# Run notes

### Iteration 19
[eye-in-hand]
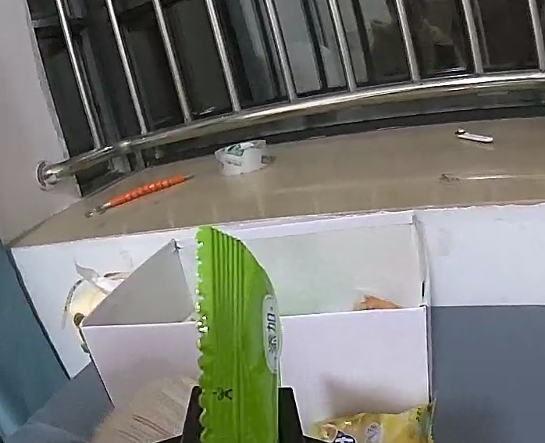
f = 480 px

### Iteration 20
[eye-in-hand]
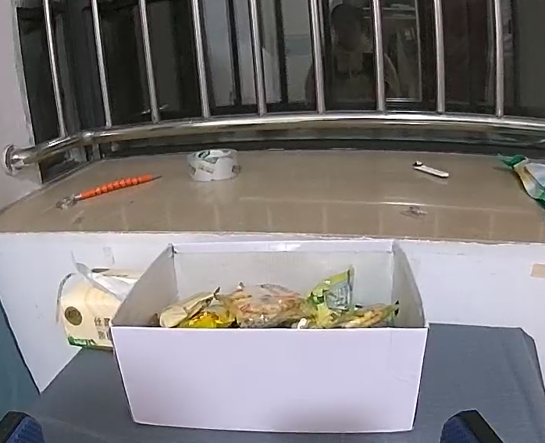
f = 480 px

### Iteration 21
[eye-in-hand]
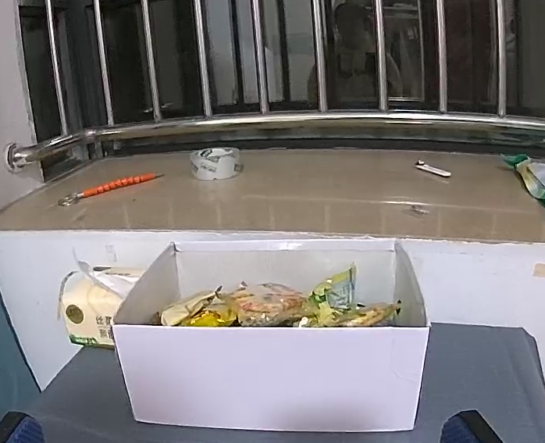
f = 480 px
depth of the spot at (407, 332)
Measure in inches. 15.1 inches
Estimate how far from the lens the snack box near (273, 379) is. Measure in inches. 16.1 inches
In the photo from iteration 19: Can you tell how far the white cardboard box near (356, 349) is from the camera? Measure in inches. 12.7 inches
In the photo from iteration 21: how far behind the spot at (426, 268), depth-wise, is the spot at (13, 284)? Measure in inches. 6.4 inches
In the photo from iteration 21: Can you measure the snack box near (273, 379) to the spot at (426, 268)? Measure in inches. 10.9 inches
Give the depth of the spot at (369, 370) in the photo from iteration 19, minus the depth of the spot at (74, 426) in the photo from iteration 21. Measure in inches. -4.4 inches
